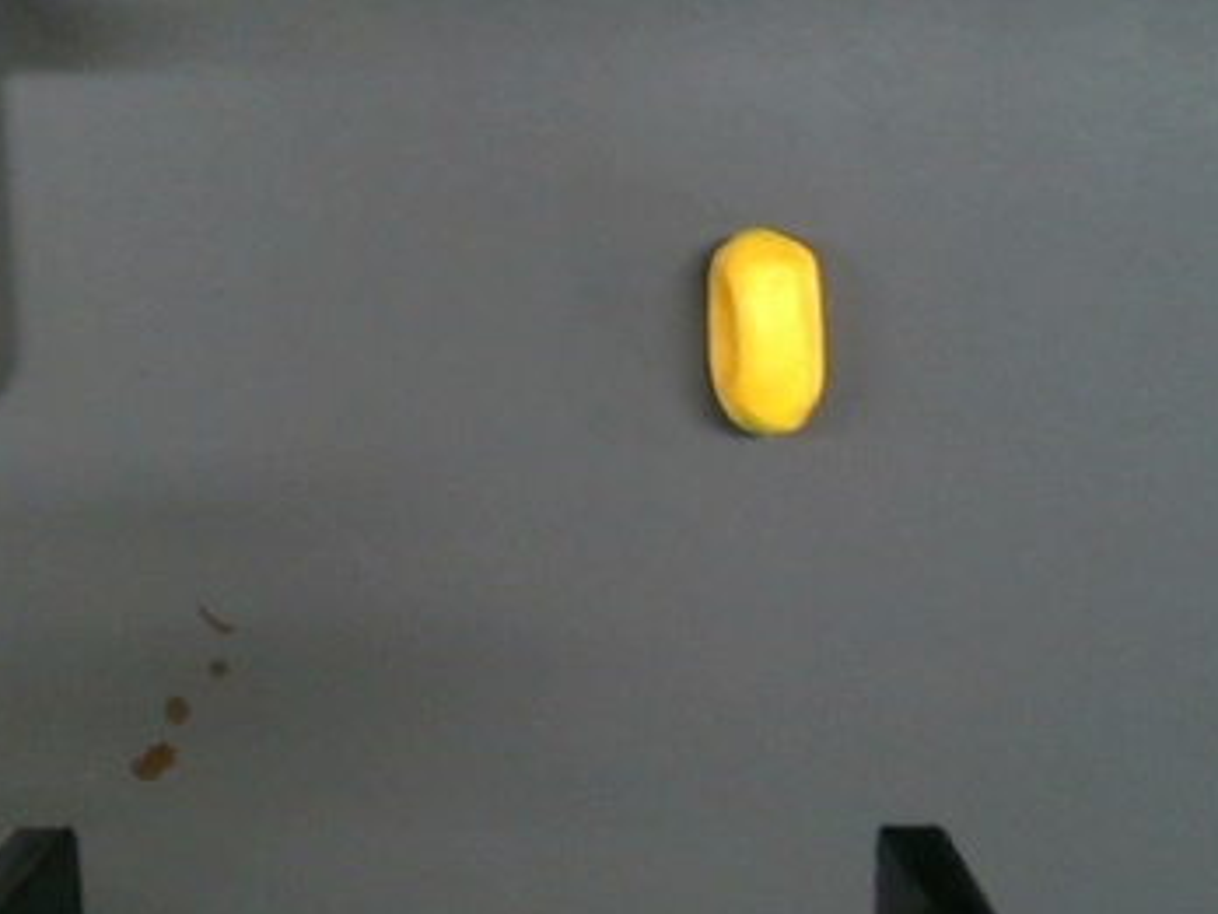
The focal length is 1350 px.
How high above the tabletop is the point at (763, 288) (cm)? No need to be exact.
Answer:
4
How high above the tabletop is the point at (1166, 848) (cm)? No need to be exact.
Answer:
0
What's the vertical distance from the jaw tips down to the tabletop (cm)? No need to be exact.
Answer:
42
